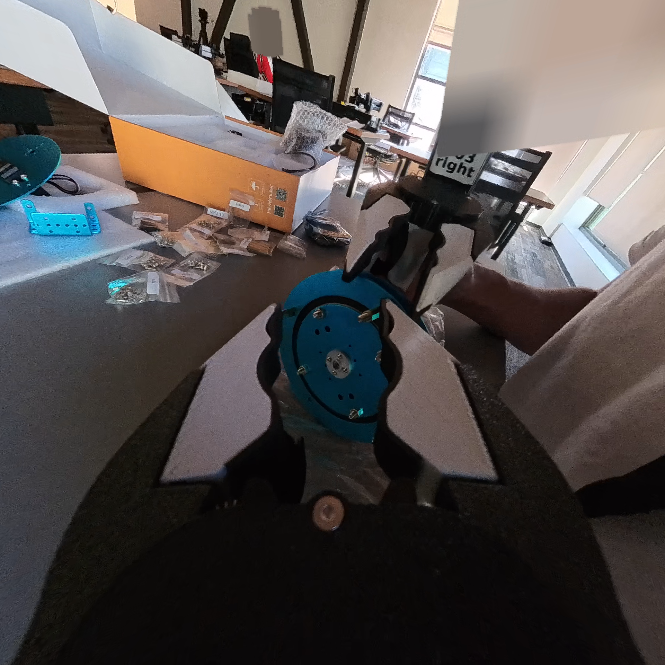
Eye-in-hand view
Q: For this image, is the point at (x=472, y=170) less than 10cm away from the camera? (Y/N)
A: N
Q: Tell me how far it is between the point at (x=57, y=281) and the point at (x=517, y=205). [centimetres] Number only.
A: 233.6
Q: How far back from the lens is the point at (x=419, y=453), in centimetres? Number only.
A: 6.6
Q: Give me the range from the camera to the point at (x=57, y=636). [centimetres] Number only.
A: 4.1
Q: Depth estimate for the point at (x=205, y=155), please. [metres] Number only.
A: 0.404
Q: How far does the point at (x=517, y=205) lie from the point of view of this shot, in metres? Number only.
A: 1.867
